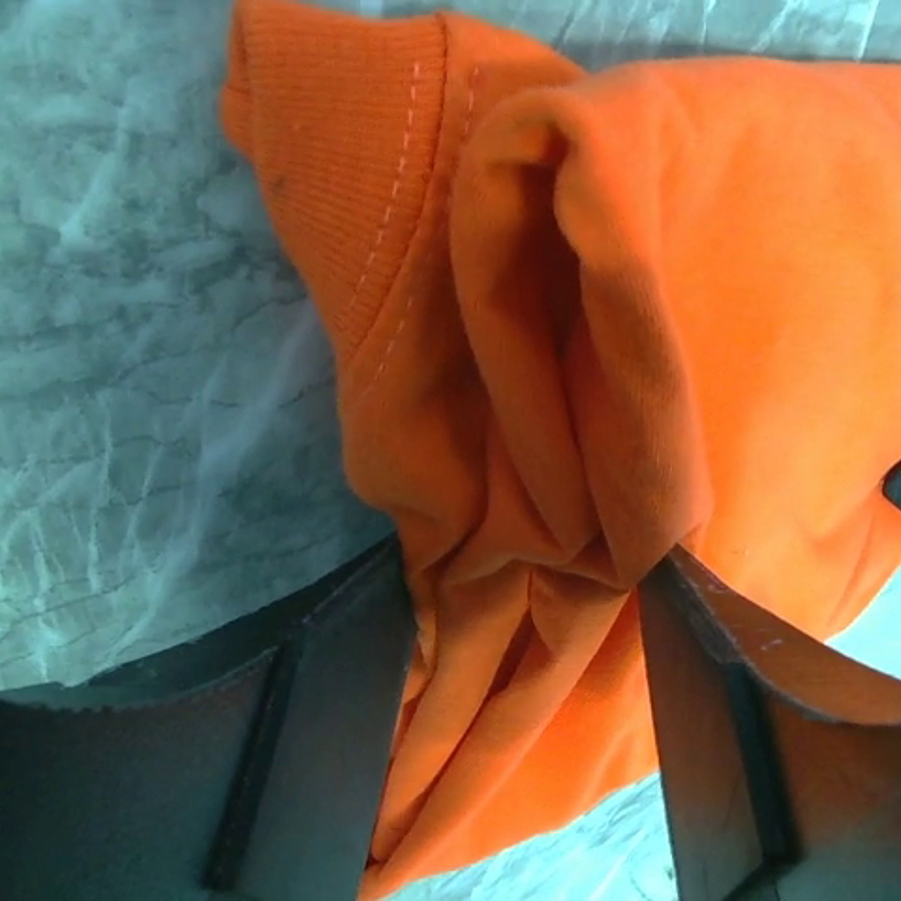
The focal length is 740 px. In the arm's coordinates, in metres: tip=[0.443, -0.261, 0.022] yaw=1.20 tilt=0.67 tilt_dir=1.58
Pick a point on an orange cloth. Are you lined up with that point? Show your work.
Orange cloth: pixel (648, 308)
Going straight down, the gripper lands at: (521, 542)
Error right in the picture ≈ 0.005 m
Error up in the picture ≈ 0.060 m
Picture right, in the arm's axes = (cos(yaw), sin(yaw)) = (cos(1.20), sin(1.20)) = (0.362, 0.932)
Picture up, in the arm's axes = (-sin(yaw), cos(yaw)) = (-0.932, 0.362)
Move = error right × picture right + error up × picture up = 0.005 × (0.362, 0.932) + 0.060 × (-0.932, 0.362) = (-0.054, 0.026) m
Target = tip + move = (0.443, -0.261) + (-0.054, 0.026) = (0.389, -0.235) m
Distance to move = √((-0.054)² + 0.026²) = 0.060 m
Lined up (within 0.02 m)? 0.060 ≥ 0.02, so no
